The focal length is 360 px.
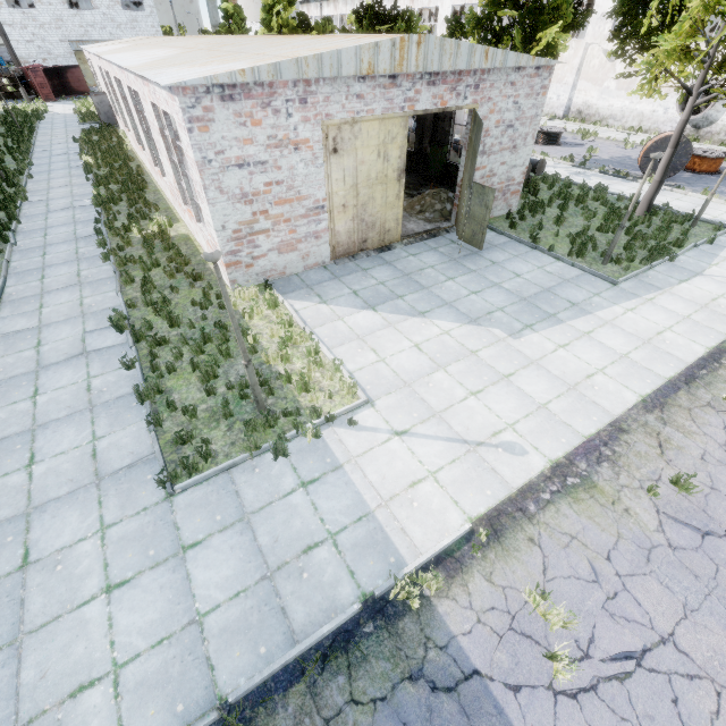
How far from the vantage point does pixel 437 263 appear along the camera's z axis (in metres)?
12.3

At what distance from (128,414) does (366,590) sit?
5813 millimetres

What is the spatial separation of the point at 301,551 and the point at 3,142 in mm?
36113

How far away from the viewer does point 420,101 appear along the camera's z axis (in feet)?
35.3

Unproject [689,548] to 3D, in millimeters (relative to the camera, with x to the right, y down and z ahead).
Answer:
(4913, 2794, 5469)

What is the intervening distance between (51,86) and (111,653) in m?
65.3

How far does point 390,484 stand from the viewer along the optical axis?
6262mm

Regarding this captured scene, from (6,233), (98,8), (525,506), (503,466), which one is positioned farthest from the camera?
(98,8)

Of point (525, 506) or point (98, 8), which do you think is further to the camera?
point (98, 8)

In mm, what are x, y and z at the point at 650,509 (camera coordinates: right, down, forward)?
(4685, 2393, 5914)

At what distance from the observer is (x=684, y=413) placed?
24.3 feet

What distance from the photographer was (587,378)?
8.18m

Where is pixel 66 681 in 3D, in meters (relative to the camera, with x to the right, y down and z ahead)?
(-3.57, 3.83, 4.37)

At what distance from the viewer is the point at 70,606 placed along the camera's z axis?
4945 millimetres

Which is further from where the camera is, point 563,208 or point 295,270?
point 563,208

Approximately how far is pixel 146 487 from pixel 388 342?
5.89 m

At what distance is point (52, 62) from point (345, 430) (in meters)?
73.1

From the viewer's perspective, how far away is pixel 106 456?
6.69 metres

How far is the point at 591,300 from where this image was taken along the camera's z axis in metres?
10.6

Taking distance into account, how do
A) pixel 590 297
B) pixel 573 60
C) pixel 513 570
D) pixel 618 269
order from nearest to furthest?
pixel 513 570 → pixel 590 297 → pixel 618 269 → pixel 573 60

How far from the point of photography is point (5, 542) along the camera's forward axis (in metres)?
5.57

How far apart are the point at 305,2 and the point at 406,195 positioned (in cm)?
6530

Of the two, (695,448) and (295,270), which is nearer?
(695,448)
